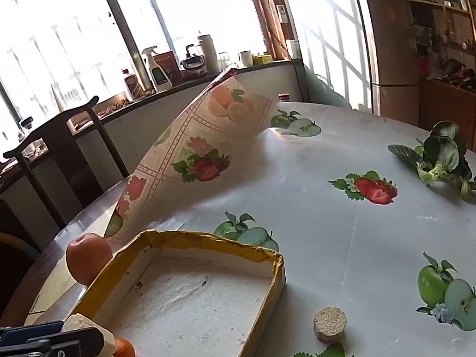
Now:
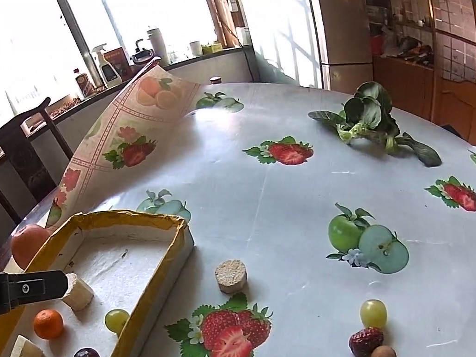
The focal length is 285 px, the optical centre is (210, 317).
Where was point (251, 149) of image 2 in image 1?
[337, 181]
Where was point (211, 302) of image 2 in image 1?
[308, 350]
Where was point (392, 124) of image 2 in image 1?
[465, 167]
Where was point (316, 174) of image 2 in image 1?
[402, 217]
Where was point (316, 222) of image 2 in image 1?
[405, 271]
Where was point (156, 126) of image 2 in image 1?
[229, 140]
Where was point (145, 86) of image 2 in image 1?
[218, 95]
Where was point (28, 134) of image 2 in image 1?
[74, 132]
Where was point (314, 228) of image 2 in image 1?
[403, 278]
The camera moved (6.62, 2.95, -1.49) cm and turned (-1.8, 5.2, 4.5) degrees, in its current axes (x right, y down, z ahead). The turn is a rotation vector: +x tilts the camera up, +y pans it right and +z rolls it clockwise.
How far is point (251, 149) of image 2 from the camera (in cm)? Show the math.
In image 1: (337, 181)
Lens distortion: too large to triangulate
Depth ≈ 34.5 cm
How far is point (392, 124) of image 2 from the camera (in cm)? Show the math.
In image 1: (465, 167)
Lens distortion: too large to triangulate
Depth ≈ 28.6 cm
